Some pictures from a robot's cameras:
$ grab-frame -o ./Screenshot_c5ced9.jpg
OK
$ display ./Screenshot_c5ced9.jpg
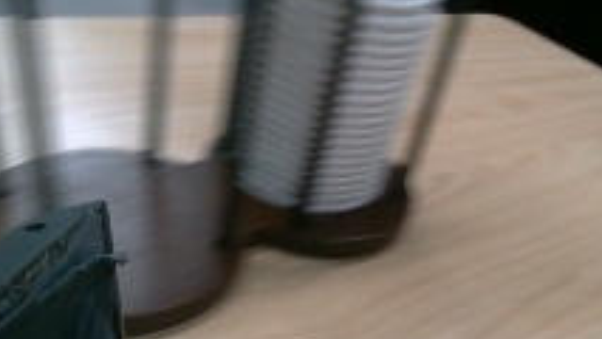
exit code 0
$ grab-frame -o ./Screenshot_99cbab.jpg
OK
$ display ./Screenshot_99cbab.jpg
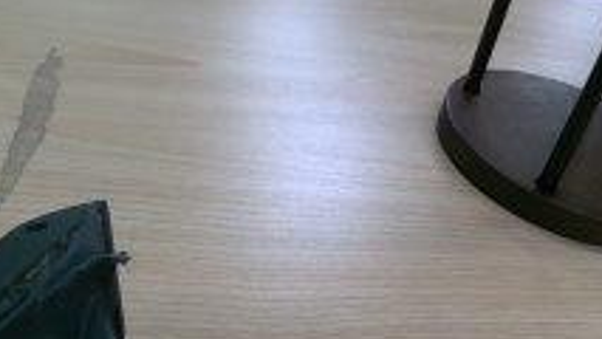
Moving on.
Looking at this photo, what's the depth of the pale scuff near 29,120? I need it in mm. 202 millimeters
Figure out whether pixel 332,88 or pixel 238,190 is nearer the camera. pixel 238,190
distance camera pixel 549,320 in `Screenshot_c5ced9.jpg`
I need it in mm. 263 millimeters
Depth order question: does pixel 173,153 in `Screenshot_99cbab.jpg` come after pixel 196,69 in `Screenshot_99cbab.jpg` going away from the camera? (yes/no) no
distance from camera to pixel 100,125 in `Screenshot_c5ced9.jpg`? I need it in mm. 335 millimeters
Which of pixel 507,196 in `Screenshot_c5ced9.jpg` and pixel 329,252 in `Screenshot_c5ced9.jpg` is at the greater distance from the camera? pixel 507,196 in `Screenshot_c5ced9.jpg`
